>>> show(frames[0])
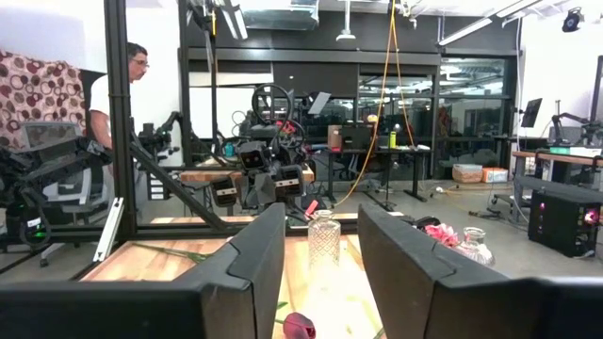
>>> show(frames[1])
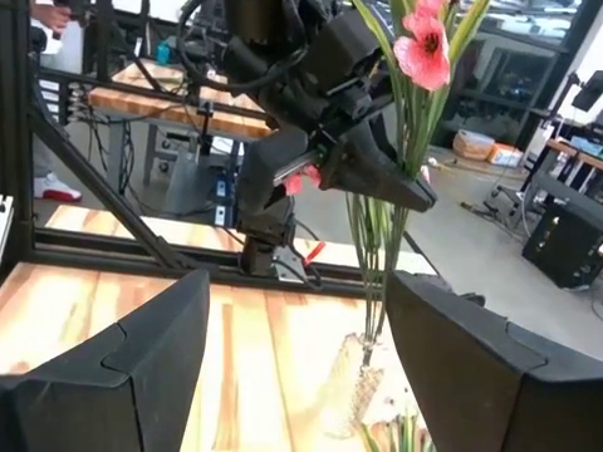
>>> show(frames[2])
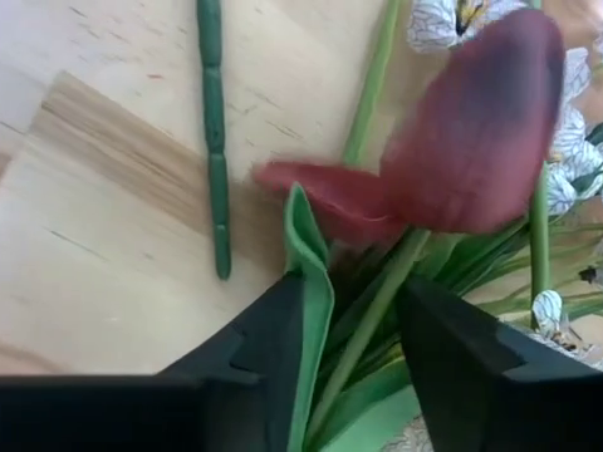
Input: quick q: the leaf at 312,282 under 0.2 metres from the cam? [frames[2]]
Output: yes
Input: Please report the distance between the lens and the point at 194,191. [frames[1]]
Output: 2.44 metres
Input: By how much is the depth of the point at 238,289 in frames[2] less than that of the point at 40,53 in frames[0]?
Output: 2.68 metres
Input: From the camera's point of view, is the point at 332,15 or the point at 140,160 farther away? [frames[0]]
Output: the point at 332,15
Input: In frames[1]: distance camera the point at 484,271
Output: 3.00 metres
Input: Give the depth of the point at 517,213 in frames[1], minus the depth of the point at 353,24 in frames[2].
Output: 3.83 metres
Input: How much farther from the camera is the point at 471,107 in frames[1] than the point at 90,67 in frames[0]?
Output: 2.08 metres
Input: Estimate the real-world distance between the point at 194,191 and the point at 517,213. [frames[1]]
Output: 3.05 metres
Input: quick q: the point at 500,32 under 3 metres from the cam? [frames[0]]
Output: no
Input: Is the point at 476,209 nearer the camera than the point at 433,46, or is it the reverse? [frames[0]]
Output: the point at 476,209
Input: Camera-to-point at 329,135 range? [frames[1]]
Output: 0.29 metres
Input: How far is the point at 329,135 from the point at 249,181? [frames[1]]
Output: 0.07 metres
